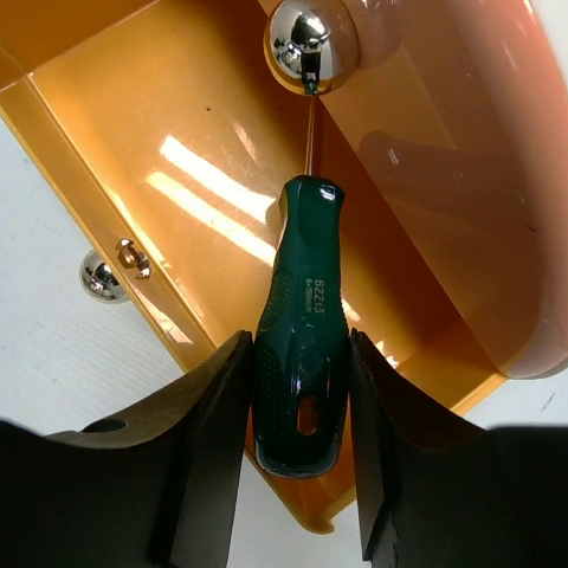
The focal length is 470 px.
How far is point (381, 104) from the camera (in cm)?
11.6
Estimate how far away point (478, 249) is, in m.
0.12
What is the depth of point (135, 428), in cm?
7.2
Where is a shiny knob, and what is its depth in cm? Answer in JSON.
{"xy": [311, 47], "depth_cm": 11.0}
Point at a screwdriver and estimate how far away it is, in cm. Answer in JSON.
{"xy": [303, 334], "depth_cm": 13.4}
